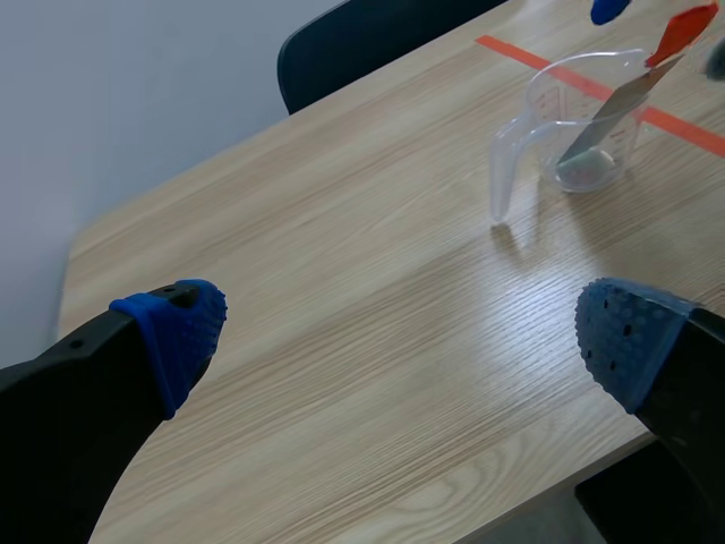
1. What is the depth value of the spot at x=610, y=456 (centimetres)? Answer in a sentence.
From the lens, the spot at x=610, y=456 is about 26.1 centimetres away.
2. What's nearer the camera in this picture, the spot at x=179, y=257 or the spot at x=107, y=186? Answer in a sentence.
The spot at x=179, y=257 and the spot at x=107, y=186 differ in depth, and the closer of them is the spot at x=179, y=257.
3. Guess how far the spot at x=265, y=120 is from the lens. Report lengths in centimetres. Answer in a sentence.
In this image, the depth of the spot at x=265, y=120 is roughly 75.7 centimetres.
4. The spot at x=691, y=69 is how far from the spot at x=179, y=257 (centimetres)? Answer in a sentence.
The spot at x=179, y=257 and the spot at x=691, y=69 are 58.5 centimetres apart.
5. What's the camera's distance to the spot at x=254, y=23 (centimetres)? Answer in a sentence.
From the lens, the spot at x=254, y=23 is about 68.1 centimetres away.
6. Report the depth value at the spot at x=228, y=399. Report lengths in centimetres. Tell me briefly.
The depth of the spot at x=228, y=399 is 37.2 centimetres.
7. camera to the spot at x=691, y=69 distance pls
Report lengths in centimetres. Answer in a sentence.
In camera coordinates, the spot at x=691, y=69 has a depth of 44.7 centimetres.
